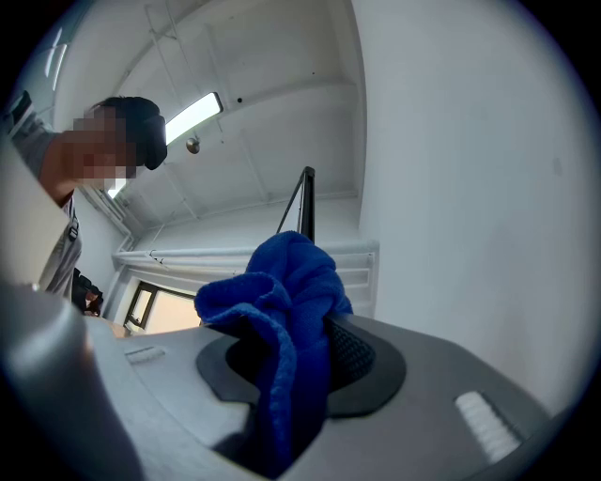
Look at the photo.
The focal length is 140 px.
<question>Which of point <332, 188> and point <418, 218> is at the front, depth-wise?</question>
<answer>Point <418, 218> is closest.</answer>
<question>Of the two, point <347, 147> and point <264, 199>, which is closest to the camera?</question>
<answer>Point <347, 147> is in front.</answer>
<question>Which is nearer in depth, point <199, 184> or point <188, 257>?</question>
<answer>Closer: point <188, 257></answer>
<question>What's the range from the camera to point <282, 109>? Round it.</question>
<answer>The camera is 1.2 m from point <282, 109>.</answer>
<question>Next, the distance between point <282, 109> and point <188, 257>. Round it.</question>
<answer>Straight line: 1.9 m.</answer>
